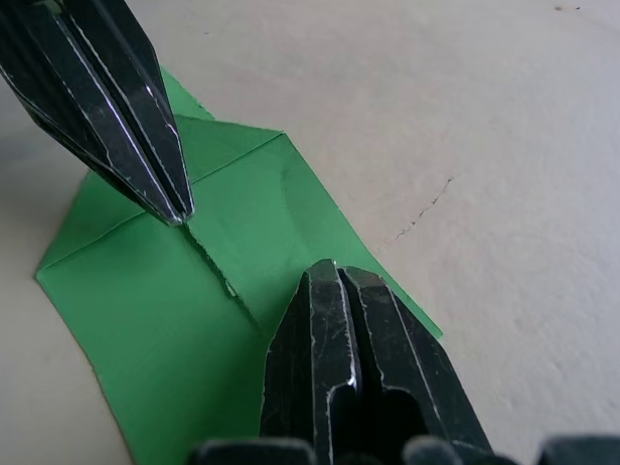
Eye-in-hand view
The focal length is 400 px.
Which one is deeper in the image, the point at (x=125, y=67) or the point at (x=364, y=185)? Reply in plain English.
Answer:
Between the point at (x=364, y=185) and the point at (x=125, y=67), the more distant from the lens is the point at (x=364, y=185).
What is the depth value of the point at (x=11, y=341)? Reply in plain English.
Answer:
The scene depth at the point at (x=11, y=341) is 0.096 m.
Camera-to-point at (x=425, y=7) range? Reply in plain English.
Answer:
The point at (x=425, y=7) has a depth from the camera of 0.162 m.
